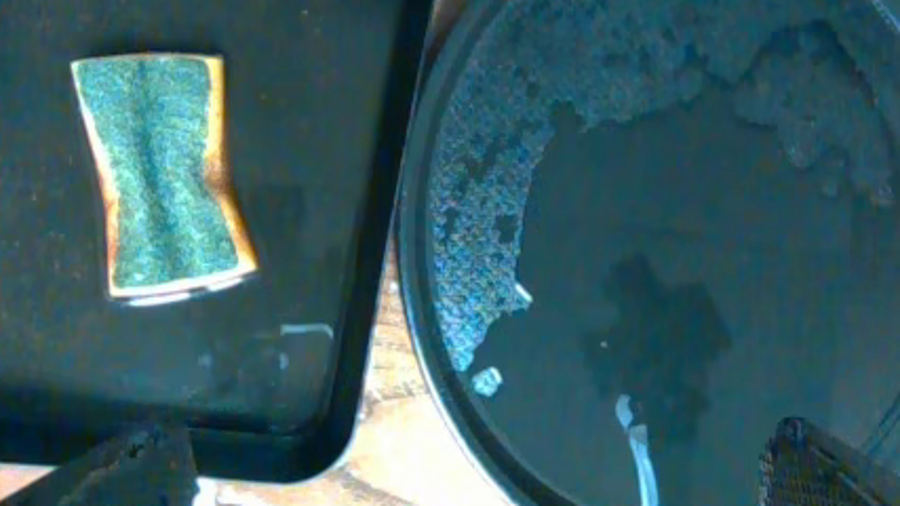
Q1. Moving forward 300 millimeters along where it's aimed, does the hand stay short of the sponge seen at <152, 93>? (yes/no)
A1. no

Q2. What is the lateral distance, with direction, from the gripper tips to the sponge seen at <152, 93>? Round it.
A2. Roughly 12 centimeters to the left for the sponge seen at <152, 93>.

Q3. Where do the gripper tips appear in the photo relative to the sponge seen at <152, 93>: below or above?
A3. In the photo, the gripper tips are below the sponge seen at <152, 93>.

